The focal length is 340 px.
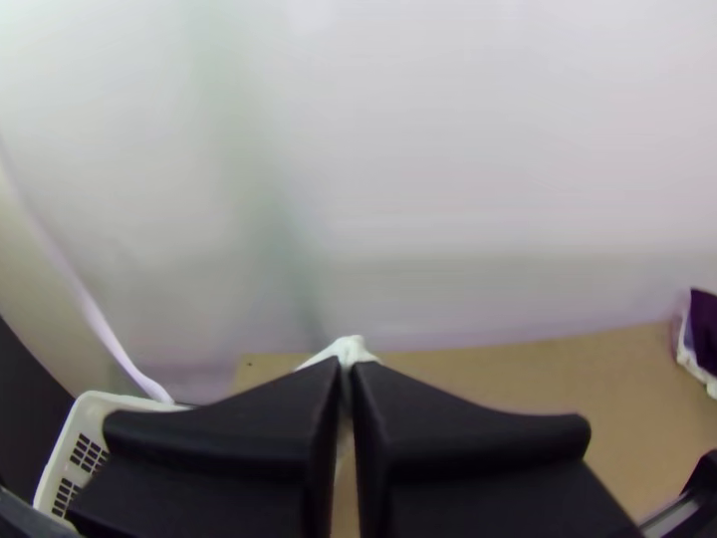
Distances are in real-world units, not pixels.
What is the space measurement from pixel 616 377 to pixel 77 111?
1061mm

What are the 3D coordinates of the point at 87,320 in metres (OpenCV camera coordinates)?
(-0.691, 0.128, 0.670)

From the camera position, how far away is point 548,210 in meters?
0.529

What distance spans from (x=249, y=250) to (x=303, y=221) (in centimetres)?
11.4

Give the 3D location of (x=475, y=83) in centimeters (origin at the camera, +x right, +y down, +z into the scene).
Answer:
(16.3, -25.5, 40.5)

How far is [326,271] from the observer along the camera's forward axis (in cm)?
61.6

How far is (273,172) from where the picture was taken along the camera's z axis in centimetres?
49.1

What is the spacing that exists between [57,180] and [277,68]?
1.531 feet

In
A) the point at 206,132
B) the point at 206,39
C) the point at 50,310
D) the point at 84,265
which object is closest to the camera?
the point at 206,39

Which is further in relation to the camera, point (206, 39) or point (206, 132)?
point (206, 132)

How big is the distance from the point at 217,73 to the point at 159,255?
13.97 inches

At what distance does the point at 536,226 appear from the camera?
550 millimetres

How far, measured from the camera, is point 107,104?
37.9 cm

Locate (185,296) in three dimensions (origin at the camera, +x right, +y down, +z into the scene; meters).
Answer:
(-0.351, 0.055, 0.635)

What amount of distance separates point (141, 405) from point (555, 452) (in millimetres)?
734

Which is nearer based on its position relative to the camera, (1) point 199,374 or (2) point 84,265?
(2) point 84,265

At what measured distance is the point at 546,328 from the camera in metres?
0.705

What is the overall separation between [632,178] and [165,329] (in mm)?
1026

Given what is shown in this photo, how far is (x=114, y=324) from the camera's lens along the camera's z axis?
0.689 meters

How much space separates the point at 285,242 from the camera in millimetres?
574

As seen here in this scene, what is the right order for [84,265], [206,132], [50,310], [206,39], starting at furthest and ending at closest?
[50,310]
[84,265]
[206,132]
[206,39]

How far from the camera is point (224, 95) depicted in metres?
0.406

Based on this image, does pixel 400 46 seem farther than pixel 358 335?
No
